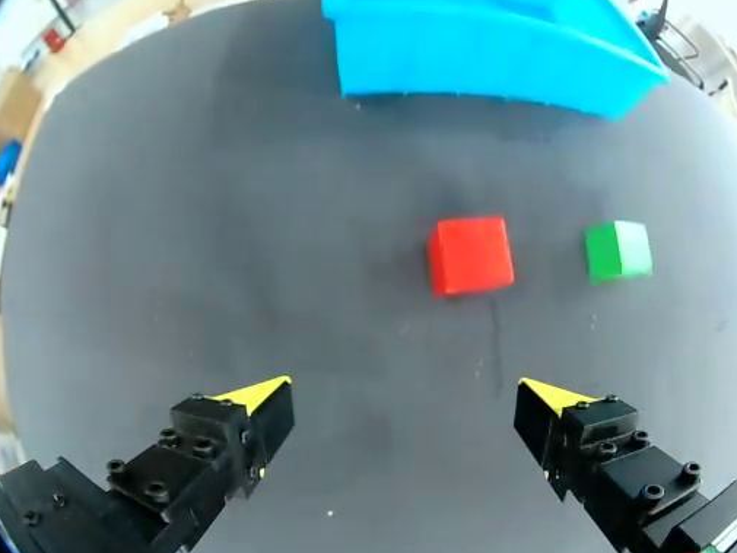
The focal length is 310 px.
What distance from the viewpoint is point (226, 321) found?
0.15 m

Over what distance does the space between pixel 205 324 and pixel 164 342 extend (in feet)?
0.10

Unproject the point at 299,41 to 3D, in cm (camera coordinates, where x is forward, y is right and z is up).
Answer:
(17.6, -5.7, 17.2)

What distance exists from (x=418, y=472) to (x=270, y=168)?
0.592 feet

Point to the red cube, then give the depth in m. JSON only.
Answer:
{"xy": [473, 256], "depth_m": 0.122}

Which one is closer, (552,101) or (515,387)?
(515,387)

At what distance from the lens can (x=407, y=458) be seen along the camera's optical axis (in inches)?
5.36

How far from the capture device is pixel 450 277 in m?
0.12

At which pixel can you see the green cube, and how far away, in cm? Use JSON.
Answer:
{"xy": [618, 250], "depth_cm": 12.5}

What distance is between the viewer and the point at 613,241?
5.04 inches

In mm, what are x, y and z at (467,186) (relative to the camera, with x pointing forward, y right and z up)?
(157, 54, 50)

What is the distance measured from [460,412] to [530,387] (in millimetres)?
65

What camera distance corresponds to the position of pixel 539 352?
143mm

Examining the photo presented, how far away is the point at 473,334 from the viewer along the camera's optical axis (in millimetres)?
145

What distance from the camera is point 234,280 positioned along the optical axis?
0.490 ft

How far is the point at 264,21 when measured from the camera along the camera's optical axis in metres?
0.18

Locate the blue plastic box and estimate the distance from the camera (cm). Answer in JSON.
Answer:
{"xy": [479, 21], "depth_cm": 10.2}

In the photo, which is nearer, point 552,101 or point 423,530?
point 423,530

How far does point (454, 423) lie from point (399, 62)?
19.4 centimetres
